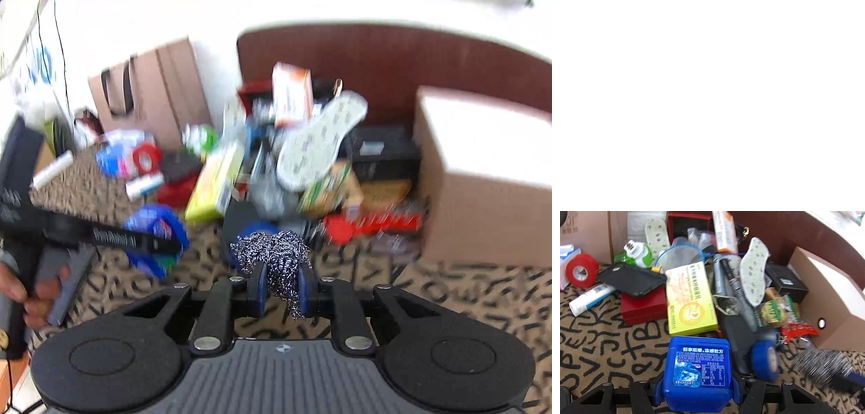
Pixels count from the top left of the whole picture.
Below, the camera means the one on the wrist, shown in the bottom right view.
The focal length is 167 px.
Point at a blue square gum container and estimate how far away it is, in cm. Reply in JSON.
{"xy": [698, 372], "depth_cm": 12.1}
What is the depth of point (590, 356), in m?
0.20
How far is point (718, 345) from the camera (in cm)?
13.8
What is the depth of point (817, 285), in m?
0.29
